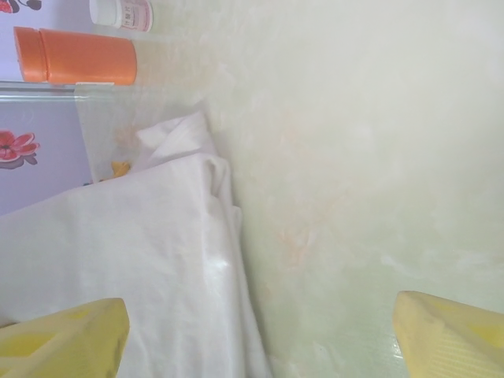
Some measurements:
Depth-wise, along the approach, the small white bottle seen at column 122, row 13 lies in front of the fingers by 10 inches.
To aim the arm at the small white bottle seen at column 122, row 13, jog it 5 inches left and 4 inches up.
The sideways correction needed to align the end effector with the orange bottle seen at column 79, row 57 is 7 inches left.
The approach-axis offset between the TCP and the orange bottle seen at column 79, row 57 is 11 inches.
